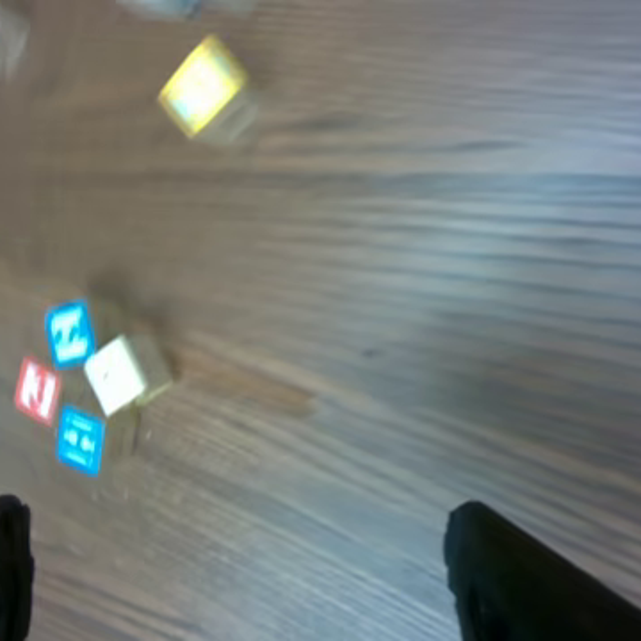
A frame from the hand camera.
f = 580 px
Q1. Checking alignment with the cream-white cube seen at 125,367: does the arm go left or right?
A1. left

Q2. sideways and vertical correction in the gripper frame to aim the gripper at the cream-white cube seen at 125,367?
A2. 66 millimetres to the left, 74 millimetres down

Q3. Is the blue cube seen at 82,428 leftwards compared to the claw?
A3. yes

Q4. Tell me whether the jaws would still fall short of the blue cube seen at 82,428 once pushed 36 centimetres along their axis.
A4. no

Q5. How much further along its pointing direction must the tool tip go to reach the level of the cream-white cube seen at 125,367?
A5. 185 millimetres

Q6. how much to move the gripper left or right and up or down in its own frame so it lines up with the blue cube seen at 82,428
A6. 93 millimetres to the left, 112 millimetres down

